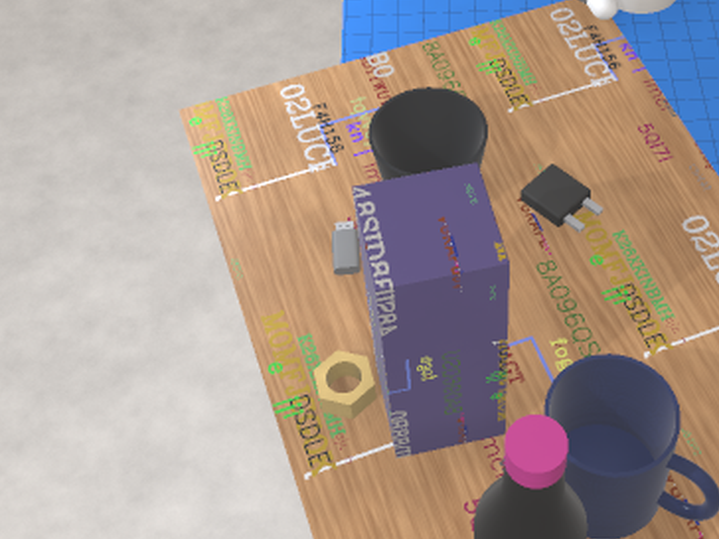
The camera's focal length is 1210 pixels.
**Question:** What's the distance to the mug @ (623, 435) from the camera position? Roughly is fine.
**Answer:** 821 mm

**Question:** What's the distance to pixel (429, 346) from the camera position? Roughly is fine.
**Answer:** 720 mm

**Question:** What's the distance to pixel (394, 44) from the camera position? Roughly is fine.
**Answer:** 1053 mm

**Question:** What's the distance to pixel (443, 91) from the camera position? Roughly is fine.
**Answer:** 899 mm

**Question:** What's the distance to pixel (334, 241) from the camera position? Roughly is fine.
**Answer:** 924 mm

